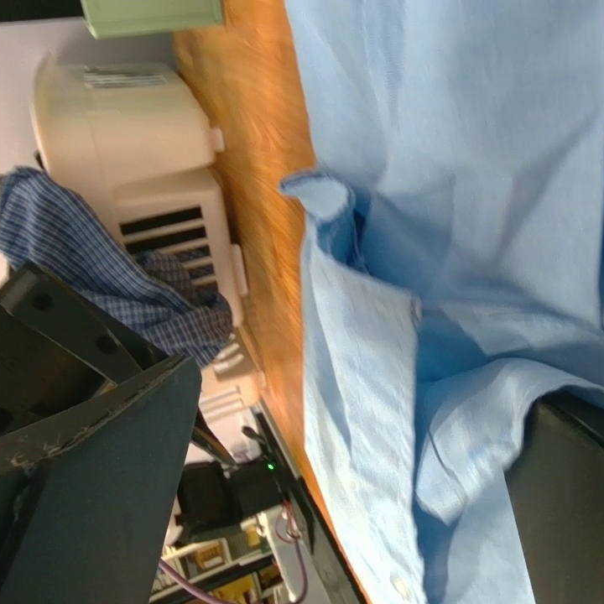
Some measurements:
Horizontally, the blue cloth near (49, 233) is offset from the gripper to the left.
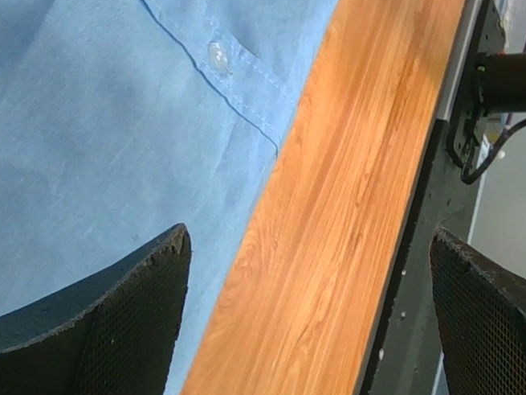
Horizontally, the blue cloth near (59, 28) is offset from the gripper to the left.
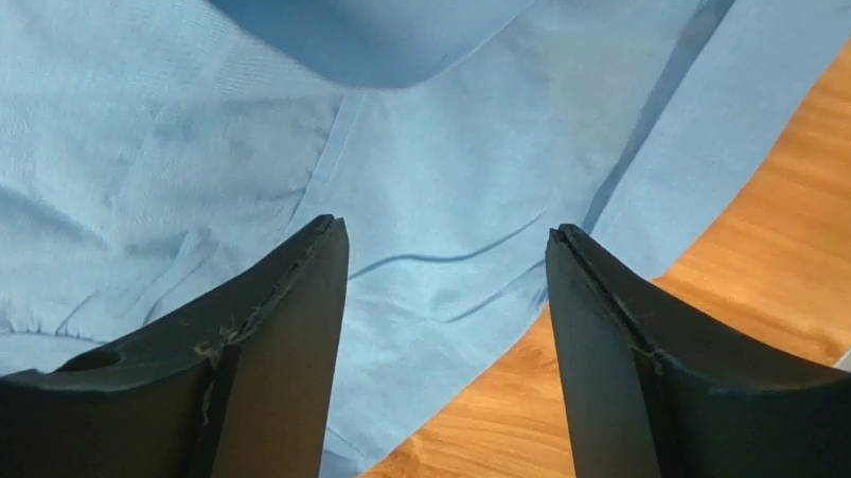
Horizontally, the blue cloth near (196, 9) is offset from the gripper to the left.
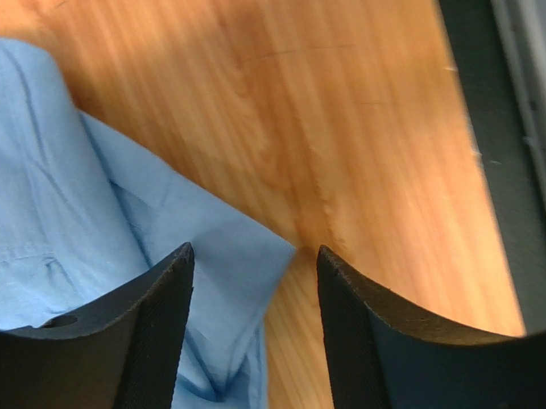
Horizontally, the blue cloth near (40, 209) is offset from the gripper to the left.
